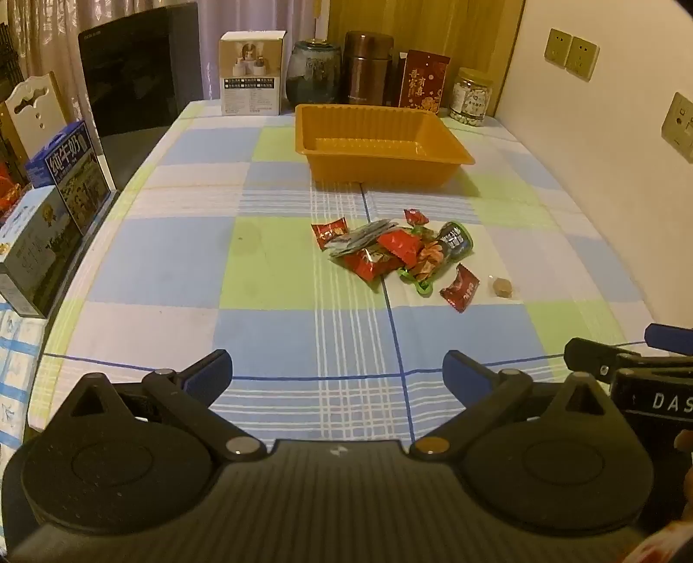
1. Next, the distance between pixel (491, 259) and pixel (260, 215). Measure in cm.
31.2 centimetres
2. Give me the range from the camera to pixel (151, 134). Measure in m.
0.804 metres
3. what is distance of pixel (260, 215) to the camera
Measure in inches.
16.3 inches
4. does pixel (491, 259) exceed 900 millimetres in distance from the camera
no
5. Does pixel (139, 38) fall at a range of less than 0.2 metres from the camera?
no
